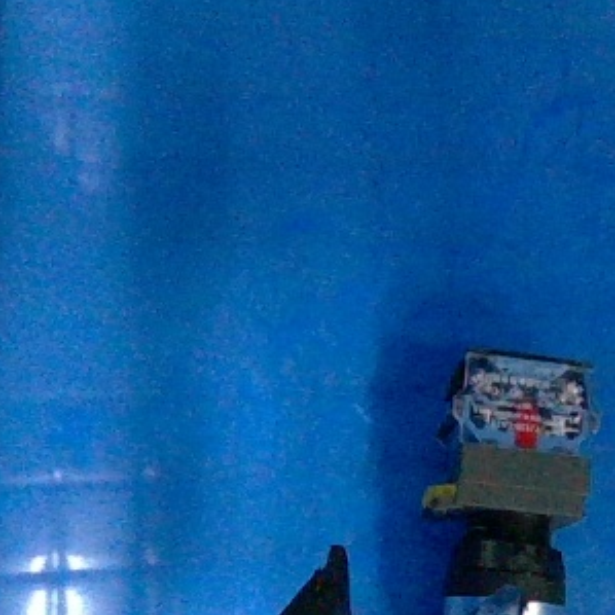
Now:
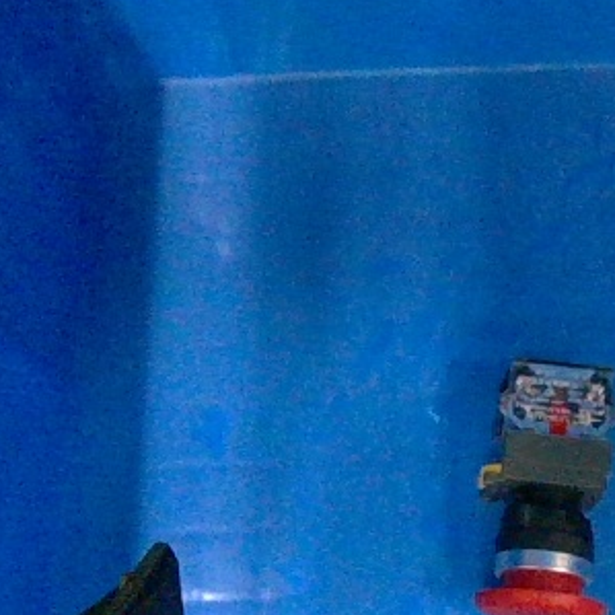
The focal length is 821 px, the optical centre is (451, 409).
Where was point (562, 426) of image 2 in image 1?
[531, 437]
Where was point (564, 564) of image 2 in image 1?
[532, 614]
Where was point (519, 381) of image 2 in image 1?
[476, 378]
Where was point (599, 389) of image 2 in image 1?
[574, 389]
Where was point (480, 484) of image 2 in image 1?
[424, 503]
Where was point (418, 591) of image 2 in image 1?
out of view
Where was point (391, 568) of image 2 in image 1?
hidden
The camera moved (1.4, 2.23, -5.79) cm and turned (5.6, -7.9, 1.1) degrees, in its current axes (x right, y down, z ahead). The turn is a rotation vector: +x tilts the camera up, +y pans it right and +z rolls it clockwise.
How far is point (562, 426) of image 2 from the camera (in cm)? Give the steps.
In image 1: (531, 437)
Lens distortion: small
Corrected for the turn = (531, 437) rotated by (-5.6, 7.9, -1.1) degrees = (650, 517)
Disparity in y = 517 - 426 = 91 px
Pixels from centre = 517 - 409 = 108 px
Depth = (focal length * move down - pixels from centre * move ahead) / disparity = (821 * 2.23 - 108 * (-5.79)) / 91 = (1830.83 - (-625.32)) / 91 = 2456.15 / 91 = 27.0 cm
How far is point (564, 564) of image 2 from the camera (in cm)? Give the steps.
In image 1: (532, 614)
Lens distortion: small
Corrected for the turn = (532, 614) rotated by (-5.6, 7.9, -1.1) degrees = (658, 705)
Disparity in y = 705 - 564 = 141 px
Pixels from centre = 705 - 409 = 296 px
Depth = (focal length * move down - pixels from centre * move ahead) / disparity = (821 * 2.23 - 296 * (-5.79)) / 141 = (1830.83 - (-1713.84)) / 141 = 3544.67 / 141 = 25.1 cm
